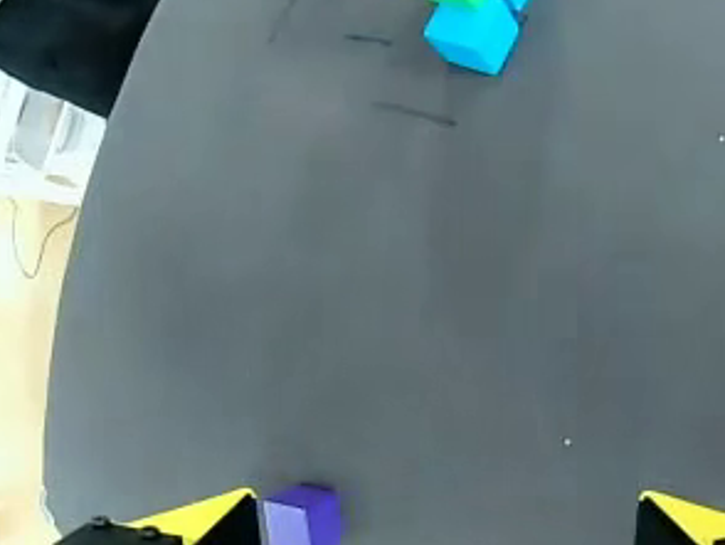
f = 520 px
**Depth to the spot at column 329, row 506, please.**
257 millimeters

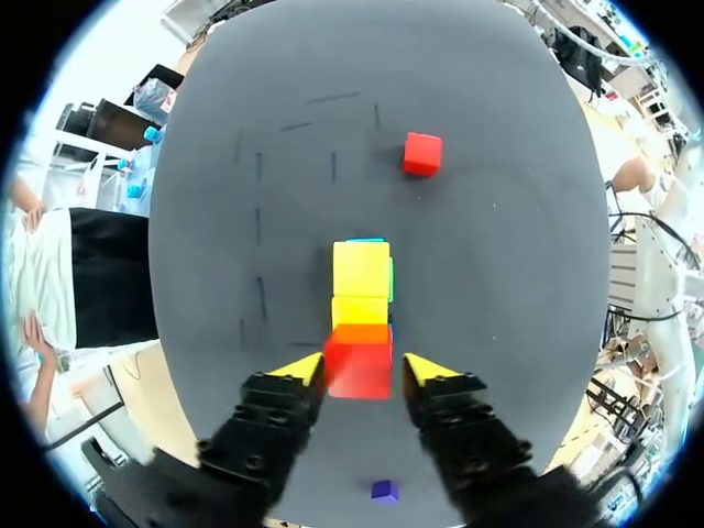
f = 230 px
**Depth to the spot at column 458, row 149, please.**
199 millimeters

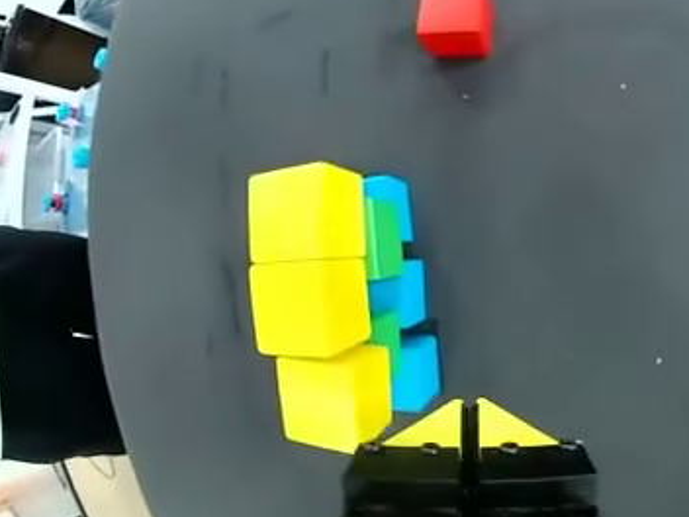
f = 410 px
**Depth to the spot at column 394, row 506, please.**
70 millimeters

